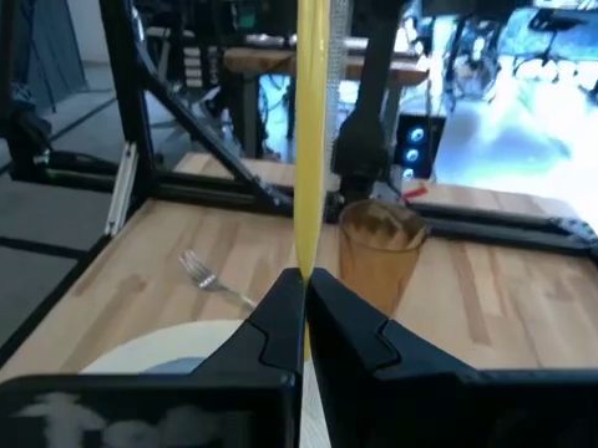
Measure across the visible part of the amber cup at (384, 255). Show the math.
True size ≈ 7.9 cm
Edges: (338, 234), (413, 269)
Apparent size = √((413 − 338)² + (269 − 234)²) = 83 px
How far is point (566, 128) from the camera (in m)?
3.078
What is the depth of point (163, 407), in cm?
3.4
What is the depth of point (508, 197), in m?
0.729
